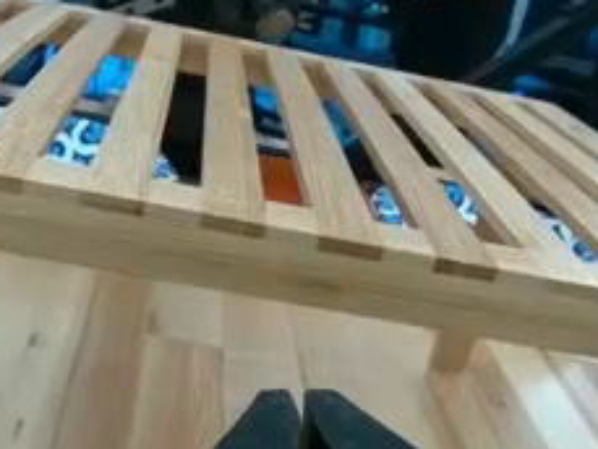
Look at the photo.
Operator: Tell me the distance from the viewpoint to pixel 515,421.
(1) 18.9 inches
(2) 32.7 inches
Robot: (1) 18.9 inches
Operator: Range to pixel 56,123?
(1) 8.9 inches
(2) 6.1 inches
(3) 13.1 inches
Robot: (1) 8.9 inches
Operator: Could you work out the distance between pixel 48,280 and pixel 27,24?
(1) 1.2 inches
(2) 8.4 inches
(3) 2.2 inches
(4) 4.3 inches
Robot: (2) 8.4 inches
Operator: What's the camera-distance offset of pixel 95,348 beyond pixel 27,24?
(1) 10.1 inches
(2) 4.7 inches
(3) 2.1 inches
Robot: (2) 4.7 inches
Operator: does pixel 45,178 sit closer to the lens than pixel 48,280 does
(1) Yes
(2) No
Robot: (1) Yes
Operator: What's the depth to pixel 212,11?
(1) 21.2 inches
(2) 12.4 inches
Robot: (1) 21.2 inches
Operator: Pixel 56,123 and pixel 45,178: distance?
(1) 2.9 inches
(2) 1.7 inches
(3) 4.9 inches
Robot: (2) 1.7 inches
